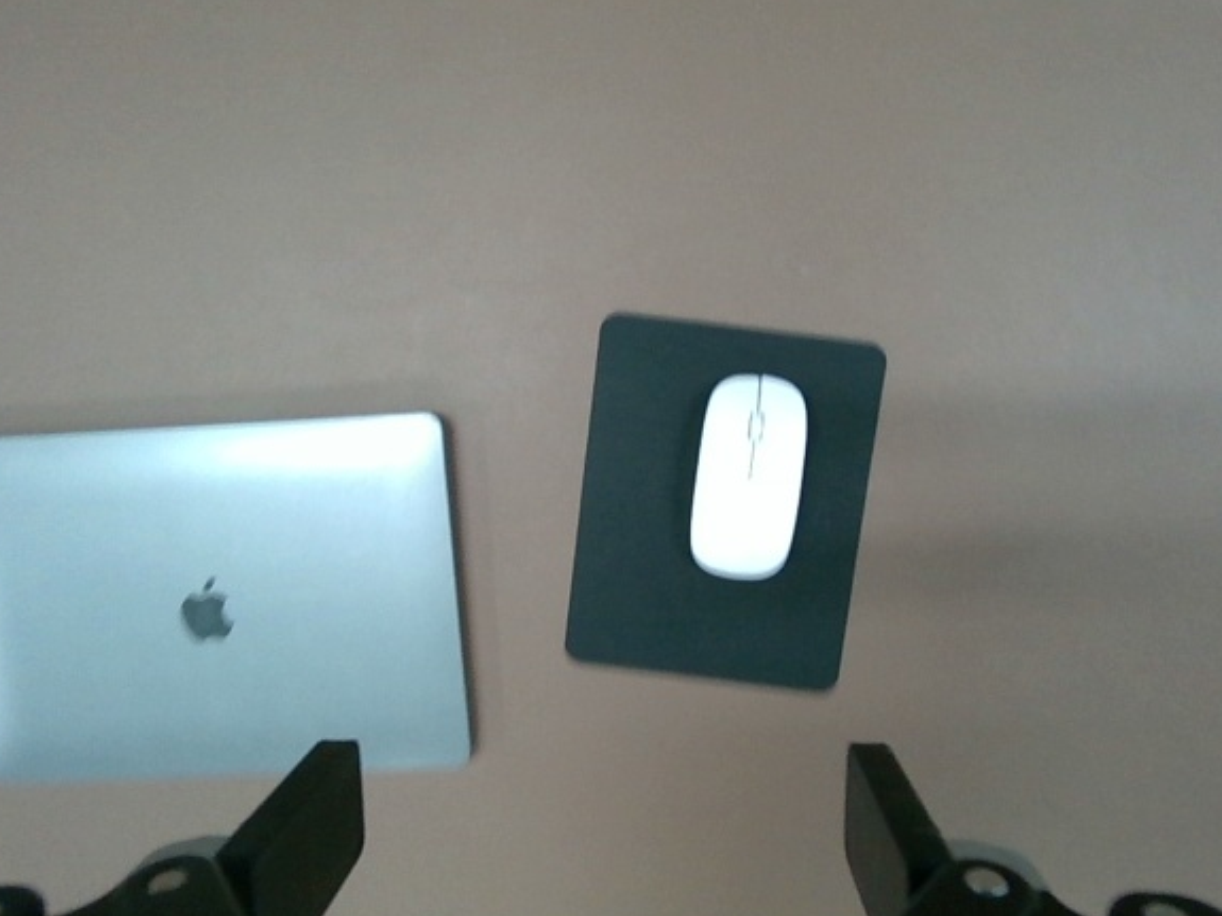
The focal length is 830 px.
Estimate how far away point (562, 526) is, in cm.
48.6
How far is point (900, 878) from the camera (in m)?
0.117
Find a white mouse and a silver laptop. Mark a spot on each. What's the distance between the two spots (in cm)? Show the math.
White mouse: pixel (755, 434), depth ≈ 45.5 cm
Silver laptop: pixel (202, 598), depth ≈ 48.7 cm
Offset in the image plane ≈ 33.8 cm
Depth offset = 48.7 - 45.5 = 3.2 cm
Total distance = √(offset in the image plane² + depth offset²) = √(33.8² + 3.2²) = 34.0 cm
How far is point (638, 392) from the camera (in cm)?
47.5
